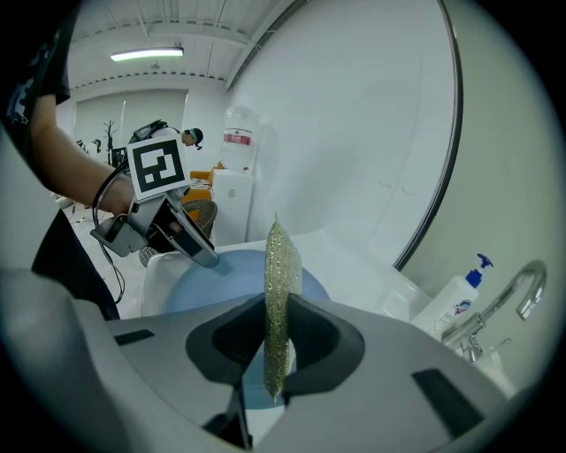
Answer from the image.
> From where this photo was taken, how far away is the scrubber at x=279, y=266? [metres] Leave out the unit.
0.096
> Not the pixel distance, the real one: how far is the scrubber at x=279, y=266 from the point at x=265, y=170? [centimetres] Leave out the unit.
90.0
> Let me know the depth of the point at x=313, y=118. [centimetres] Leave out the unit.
48.7
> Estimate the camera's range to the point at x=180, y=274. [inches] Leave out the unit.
8.0
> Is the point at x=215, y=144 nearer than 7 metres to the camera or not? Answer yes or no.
yes
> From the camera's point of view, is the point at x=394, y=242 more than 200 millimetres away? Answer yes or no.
yes
